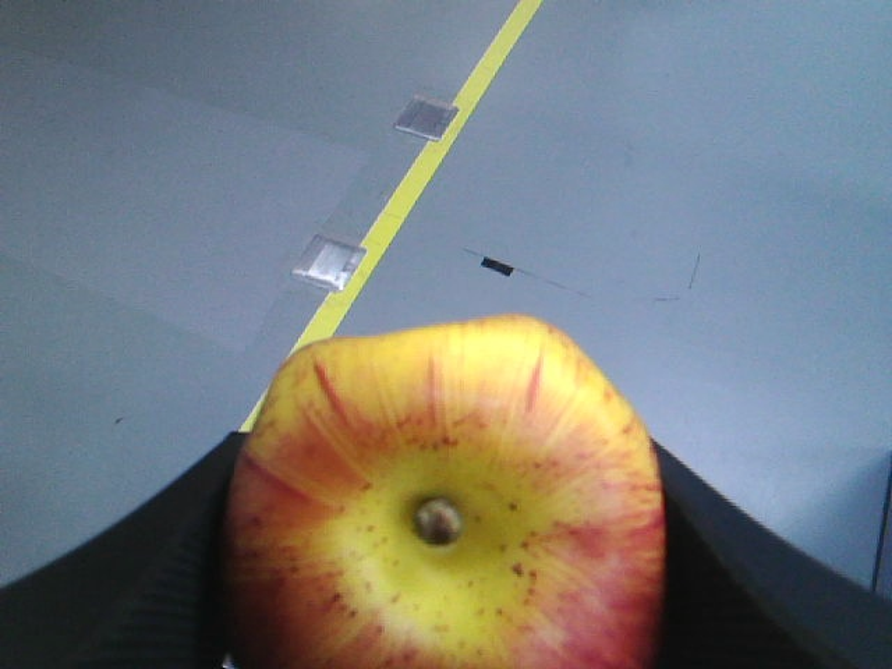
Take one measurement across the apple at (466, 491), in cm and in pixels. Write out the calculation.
True size: about 6.0 cm
Edges: (230, 491), (661, 491)
Apparent size = 661 - 230 = 431 px
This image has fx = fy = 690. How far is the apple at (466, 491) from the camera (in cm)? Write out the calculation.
Distance = focal length * true size / apparent size = 690 * 6.0 / 431 = 9.6 cm
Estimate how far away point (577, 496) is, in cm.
9.2
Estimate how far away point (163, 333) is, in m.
1.326
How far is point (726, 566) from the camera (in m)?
0.080
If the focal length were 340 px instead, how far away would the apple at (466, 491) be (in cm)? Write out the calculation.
Distance = focal length * true size / apparent size = 340 * 6.0 / 431 = 4.7 cm
